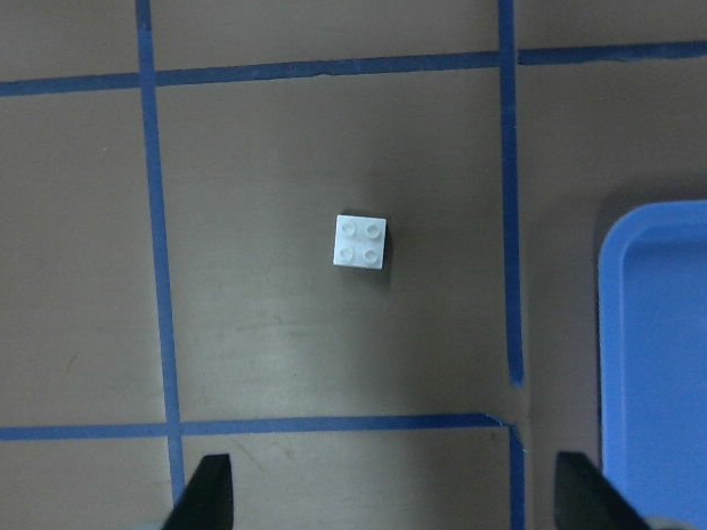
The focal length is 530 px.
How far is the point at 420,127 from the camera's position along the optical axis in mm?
344

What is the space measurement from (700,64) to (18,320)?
48.3 centimetres

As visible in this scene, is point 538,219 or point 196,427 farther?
point 196,427

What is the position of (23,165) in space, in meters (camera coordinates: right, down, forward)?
(-0.224, -0.067, 0.358)

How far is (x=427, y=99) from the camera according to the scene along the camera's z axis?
0.342 meters

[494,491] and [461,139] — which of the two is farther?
[494,491]

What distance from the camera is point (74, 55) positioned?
35.1 centimetres

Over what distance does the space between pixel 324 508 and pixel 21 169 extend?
314 mm

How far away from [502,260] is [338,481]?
0.191 m

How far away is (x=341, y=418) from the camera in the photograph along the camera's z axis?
1.201 feet

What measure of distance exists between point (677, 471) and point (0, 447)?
476 millimetres

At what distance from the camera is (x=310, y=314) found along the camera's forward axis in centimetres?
36.0

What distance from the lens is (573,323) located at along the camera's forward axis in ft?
1.149

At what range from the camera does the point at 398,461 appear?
0.367 metres

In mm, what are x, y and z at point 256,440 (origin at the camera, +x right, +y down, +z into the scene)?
(-68, 123, 370)

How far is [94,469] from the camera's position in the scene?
37.8 cm

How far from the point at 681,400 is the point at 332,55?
1.066 ft

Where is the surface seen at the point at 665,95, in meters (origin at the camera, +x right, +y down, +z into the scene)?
(0.197, -0.107, 0.331)

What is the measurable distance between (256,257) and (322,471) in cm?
15.7

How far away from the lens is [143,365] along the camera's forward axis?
0.369 meters

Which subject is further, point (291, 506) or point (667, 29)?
point (291, 506)
